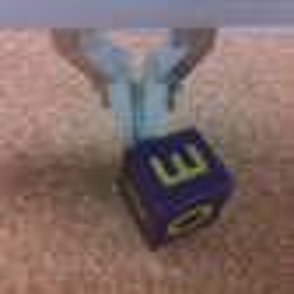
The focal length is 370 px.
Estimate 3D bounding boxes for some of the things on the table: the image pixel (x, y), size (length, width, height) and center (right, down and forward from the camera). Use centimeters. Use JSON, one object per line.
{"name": "purple letter cube", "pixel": [173, 187], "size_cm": [4.3, 4.3, 3.5], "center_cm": [1.2, 1.7, 16.9]}

